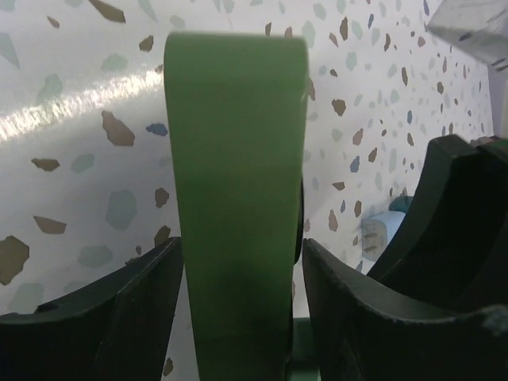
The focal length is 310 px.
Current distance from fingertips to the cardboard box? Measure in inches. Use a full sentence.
I can't answer that: there isn't a cardboard box in the photo.
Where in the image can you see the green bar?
(x=239, y=199)
